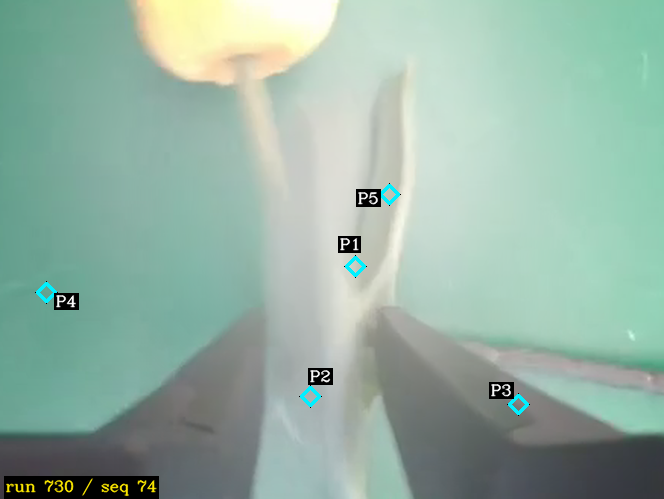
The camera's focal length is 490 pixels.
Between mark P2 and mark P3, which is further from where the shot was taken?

Mark P2.

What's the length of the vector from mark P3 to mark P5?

1.8 inches.

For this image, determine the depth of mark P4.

3.6 inches.

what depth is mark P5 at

3.8 inches.

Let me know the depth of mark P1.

3.9 inches.

